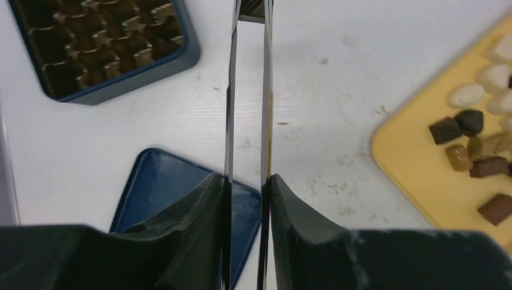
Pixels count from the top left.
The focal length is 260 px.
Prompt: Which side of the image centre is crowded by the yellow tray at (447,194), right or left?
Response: Right

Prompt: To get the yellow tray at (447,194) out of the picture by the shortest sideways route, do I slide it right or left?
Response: Right

